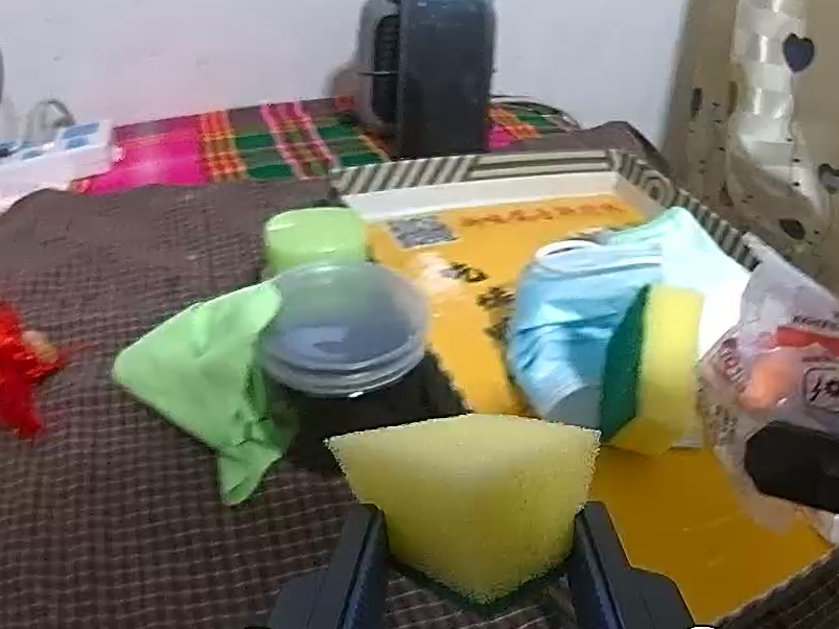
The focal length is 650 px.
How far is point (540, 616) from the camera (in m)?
0.212
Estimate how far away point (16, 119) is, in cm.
49.1
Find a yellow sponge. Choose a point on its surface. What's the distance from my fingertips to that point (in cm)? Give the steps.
Where the fingertips would meet: at (470, 522), depth ≈ 13.1 cm
Yellow sponge: at (476, 495), depth ≈ 10.1 cm
Forward = object depth - fingertip depth = 10.1 - 13.1 = -3.0 cm
Right of the fingertips ≈ 0.1 cm
Down from the fingertips ≈ -1.2 cm
Straight-line distance = √(forward² + right² + down²) = √((-3.0)² + 0.1² + (-1.2)²) = 3.2 cm
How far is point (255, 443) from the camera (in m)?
0.252
